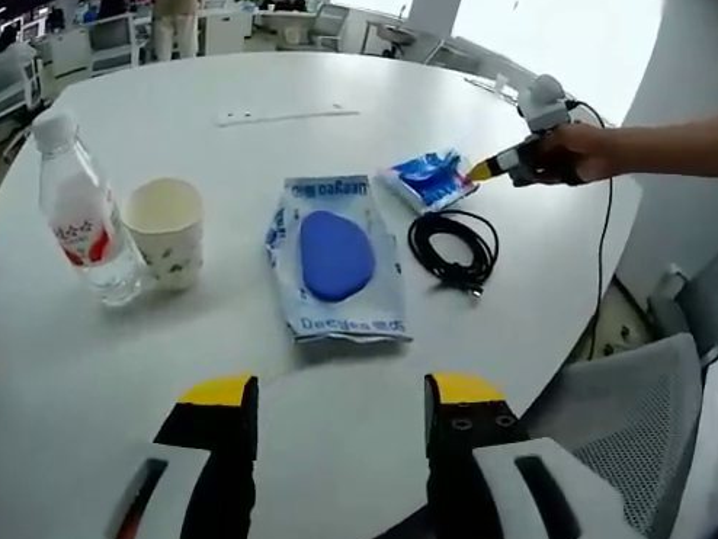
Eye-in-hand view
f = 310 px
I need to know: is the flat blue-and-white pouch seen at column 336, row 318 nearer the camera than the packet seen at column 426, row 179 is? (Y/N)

Y.

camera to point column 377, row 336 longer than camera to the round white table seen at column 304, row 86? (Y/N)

N.

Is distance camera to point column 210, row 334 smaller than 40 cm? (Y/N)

Y.

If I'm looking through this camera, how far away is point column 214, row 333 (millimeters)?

Depth: 227 mm.

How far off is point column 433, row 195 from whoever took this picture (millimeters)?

Around 387 mm.

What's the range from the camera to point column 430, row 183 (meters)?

Its depth is about 0.395 m.

